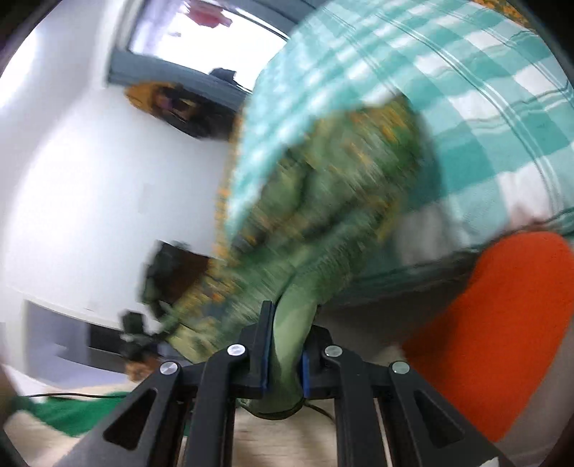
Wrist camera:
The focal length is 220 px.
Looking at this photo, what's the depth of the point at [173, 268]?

Roughly 141 cm

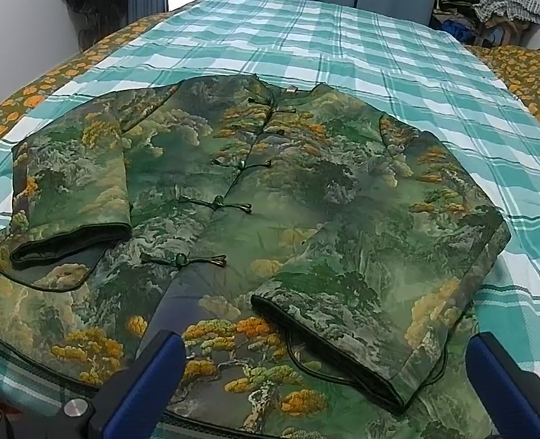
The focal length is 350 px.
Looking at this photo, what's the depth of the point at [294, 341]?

Roughly 25 cm

